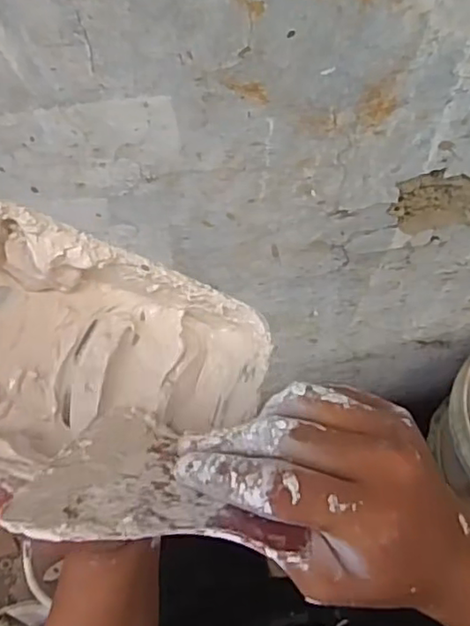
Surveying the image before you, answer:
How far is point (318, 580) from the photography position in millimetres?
264

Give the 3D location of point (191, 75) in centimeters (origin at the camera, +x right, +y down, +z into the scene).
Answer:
(-2.7, -15.7, 39.7)

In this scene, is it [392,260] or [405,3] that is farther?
[392,260]

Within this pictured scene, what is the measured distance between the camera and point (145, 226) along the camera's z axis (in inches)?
22.42

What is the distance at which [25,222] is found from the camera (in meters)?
0.280

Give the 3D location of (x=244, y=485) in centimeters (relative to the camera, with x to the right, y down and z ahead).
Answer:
(0.5, 6.4, 23.9)

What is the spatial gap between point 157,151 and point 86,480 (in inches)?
11.33

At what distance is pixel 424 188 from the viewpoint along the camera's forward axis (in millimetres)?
568

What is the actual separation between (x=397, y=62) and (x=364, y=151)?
0.321 feet

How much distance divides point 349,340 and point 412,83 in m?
0.553

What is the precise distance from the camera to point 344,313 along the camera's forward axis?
2.704ft

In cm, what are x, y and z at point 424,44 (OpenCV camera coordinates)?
(12.6, -17.9, 39.0)

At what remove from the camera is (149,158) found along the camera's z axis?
47.4cm

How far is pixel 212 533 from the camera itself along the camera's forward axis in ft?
0.742

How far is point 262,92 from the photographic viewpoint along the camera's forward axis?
419 millimetres

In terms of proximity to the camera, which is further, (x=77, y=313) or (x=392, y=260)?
(x=392, y=260)

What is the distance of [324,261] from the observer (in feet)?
2.198

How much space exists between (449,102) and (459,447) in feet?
1.899

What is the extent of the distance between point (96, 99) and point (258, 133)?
12.1 centimetres

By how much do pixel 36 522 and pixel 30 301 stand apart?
5.22 inches
